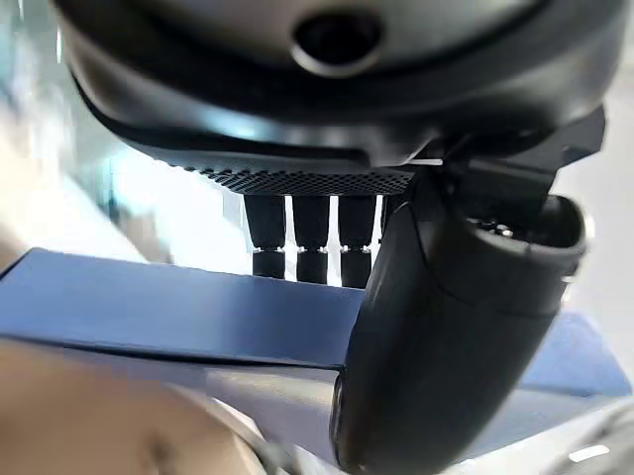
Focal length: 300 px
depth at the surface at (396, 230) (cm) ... 6.3
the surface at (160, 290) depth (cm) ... 11.3
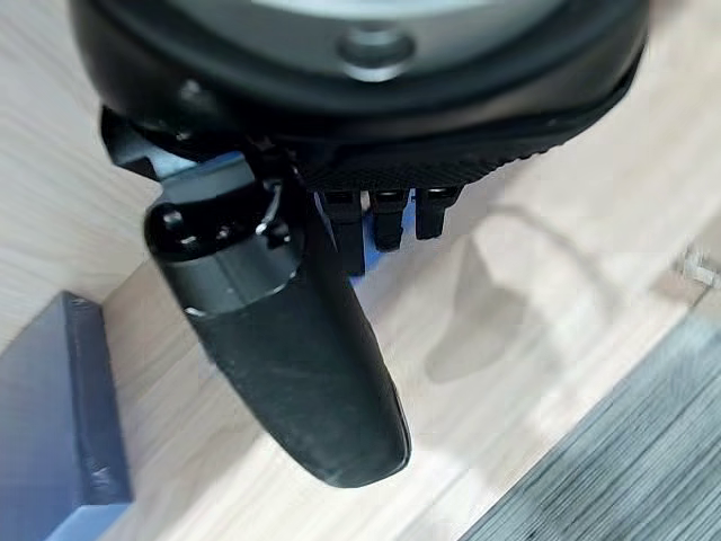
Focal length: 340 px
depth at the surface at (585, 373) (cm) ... 17.2
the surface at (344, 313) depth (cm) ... 7.3
